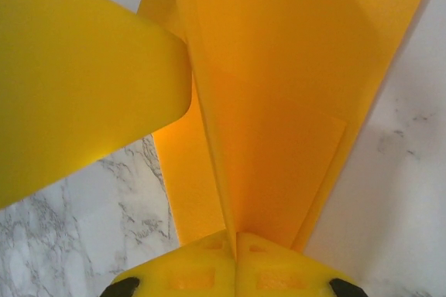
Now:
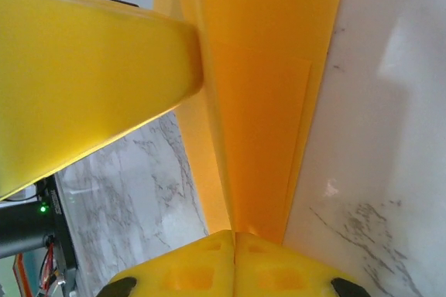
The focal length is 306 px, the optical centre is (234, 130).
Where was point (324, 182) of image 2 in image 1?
[374, 261]
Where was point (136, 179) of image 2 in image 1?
[91, 201]
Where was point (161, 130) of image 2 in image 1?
[144, 155]
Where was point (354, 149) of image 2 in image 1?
[418, 237]
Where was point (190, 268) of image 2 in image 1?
moved
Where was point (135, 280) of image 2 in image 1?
on the gripper
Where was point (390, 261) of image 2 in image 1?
out of view
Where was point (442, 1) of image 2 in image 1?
out of view
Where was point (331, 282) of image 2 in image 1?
on the gripper
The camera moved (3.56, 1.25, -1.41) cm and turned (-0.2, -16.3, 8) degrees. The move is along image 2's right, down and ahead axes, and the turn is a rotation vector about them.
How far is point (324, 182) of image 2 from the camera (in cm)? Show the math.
In image 1: (374, 261)
Lens distortion: small
Without the rotation = (374, 261) rotated by (0.2, 16.3, -8) degrees = (521, 255)
Parallax in x = 521 - 324 = 197 px
Pixels from centre = 521 - 234 = 287 px
Depth = (focal length * move right - pixels from centre * move ahead) / parallax = (306 * 3.56 - 287 * (-1.41)) / 197 = (1089.36 - (-404.67)) / 197 = 1494.03 / 197 = 7.6 cm
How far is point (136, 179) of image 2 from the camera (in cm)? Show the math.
In image 1: (91, 201)
Lens distortion: small
Without the rotation = (91, 201) rotated by (0.2, 16.3, -8) degrees = (197, 206)
Parallax in x = 197 - 136 = 61 px
Pixels from centre = 197 - 234 = -37 px
Depth = (focal length * move right - pixels from centre * move ahead) / parallax = (306 * 3.56 - (-37) * (-1.41)) / 61 = (1089.36 - 52.17) / 61 = 1037.19 / 61 = 17.0 cm
